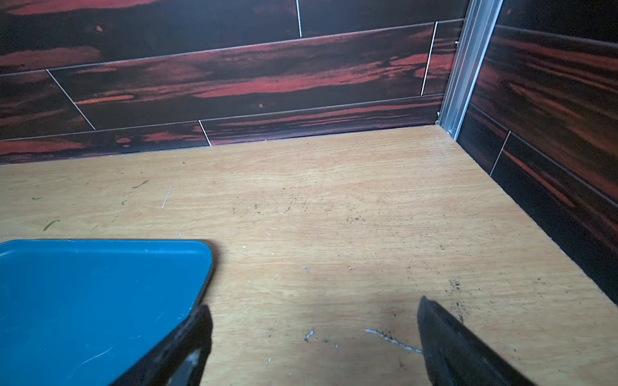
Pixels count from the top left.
Need to know how much deeper the surface at (473, 42) is than the surface at (110, 225). A rough figure will do. -> 0.06 meters
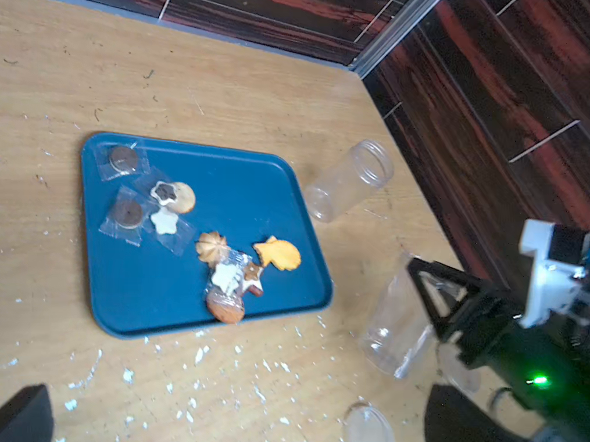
Need to know how much deeper the surface at (487, 75) is than the surface at (218, 152). A rough figure will do. -> 0.24 meters
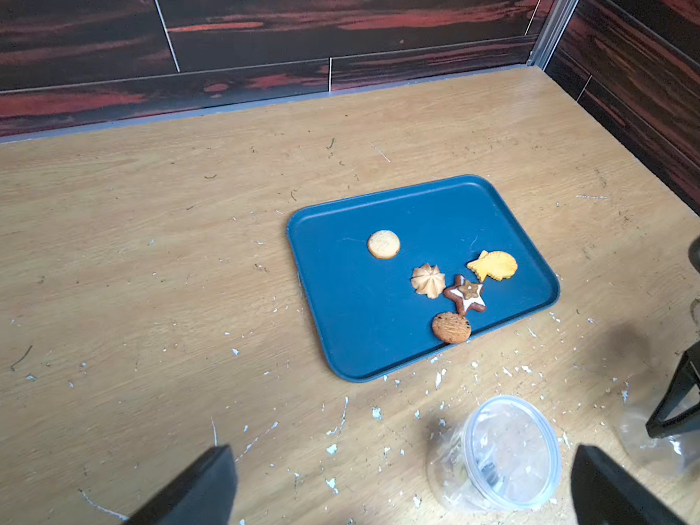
Need to know how much deeper the surface at (506, 175) is than the surface at (439, 341). A rough figure will do. -> 0.16 meters
